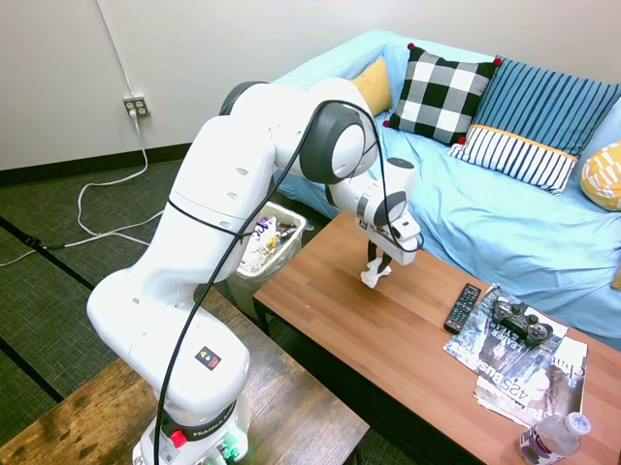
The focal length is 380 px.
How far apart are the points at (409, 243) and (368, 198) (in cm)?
18.7
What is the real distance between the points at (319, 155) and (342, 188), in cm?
41.8
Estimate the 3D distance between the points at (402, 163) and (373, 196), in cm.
11.3
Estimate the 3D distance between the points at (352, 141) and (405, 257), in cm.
54.8
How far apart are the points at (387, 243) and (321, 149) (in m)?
0.585
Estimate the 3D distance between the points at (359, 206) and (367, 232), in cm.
21.2
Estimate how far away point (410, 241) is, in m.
0.945
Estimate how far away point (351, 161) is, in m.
0.475
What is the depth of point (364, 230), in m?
1.065
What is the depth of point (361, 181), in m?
0.868
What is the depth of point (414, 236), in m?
0.955
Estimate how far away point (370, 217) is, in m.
0.852
